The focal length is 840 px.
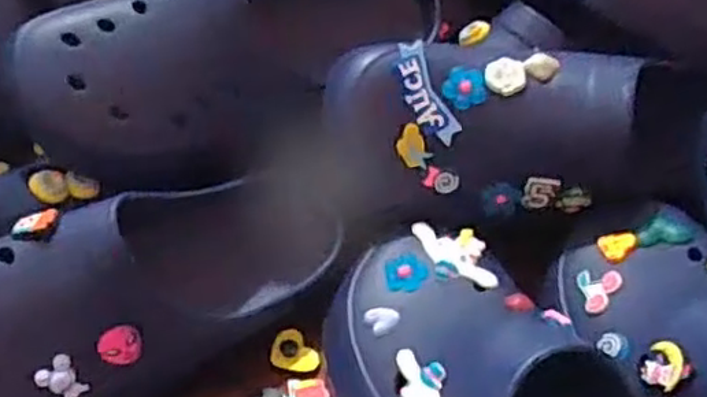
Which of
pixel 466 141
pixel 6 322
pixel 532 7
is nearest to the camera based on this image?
pixel 6 322

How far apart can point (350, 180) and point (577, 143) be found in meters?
0.14

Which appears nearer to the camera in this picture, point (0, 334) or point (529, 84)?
point (0, 334)

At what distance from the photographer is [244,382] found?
48.1 cm

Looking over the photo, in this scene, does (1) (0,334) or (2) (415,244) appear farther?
(2) (415,244)

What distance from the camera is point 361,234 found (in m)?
0.53

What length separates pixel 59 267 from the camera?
1.367 ft

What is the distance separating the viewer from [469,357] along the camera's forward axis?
16.51 inches

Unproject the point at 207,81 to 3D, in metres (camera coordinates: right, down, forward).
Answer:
(-0.092, -0.073, 0.520)

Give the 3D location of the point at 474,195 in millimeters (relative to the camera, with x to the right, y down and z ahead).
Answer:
(74, -2, 526)

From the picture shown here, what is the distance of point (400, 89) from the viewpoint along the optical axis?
0.50m

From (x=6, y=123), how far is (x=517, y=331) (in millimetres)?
368

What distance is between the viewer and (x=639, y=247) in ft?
1.65

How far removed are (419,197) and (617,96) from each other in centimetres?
12.6

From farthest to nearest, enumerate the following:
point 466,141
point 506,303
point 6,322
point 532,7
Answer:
point 532,7 → point 466,141 → point 506,303 → point 6,322

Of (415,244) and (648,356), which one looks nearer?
(648,356)

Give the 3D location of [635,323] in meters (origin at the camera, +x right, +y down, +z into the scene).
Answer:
(0.149, 0.067, 0.460)

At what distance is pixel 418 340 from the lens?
44.9cm

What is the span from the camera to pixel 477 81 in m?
0.51

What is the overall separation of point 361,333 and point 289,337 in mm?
65

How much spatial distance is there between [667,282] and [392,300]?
149 mm

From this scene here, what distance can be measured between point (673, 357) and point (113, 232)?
0.28 metres

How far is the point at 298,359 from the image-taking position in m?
0.51
